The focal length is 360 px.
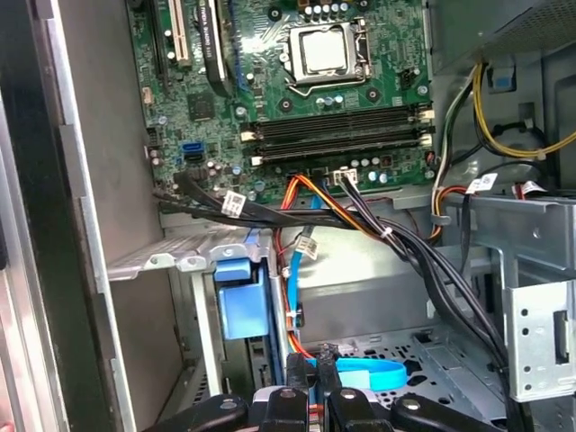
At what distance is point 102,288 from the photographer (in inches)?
6.37

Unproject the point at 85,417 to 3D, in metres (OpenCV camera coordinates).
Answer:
(-0.093, 0.090, 0.161)

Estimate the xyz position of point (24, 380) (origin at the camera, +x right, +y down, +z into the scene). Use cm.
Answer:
(-25.5, 15.5, 34.1)

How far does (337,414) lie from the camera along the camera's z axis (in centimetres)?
9.9

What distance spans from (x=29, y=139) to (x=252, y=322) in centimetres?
12.7

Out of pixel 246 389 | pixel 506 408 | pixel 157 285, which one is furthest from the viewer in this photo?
pixel 157 285

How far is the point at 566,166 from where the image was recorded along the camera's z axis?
0.302 meters

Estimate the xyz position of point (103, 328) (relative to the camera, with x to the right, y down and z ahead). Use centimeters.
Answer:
(-8.5, 5.0, 16.2)

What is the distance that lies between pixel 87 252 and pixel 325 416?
122 millimetres

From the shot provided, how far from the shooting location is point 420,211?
12.82 inches

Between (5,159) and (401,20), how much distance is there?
0.369 meters

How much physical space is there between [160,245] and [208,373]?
115 millimetres

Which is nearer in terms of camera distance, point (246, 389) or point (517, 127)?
point (246, 389)

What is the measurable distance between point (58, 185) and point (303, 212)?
15.6 centimetres

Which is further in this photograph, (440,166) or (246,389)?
(440,166)

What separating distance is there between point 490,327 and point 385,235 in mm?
87

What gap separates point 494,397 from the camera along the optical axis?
9.57 inches

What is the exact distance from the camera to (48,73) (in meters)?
0.148

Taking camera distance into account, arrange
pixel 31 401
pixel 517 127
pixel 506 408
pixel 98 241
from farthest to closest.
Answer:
pixel 31 401
pixel 517 127
pixel 506 408
pixel 98 241

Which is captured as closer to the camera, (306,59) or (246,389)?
(246,389)

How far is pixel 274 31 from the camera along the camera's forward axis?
0.295 metres

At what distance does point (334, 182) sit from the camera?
28.8 cm

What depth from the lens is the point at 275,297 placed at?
186 millimetres
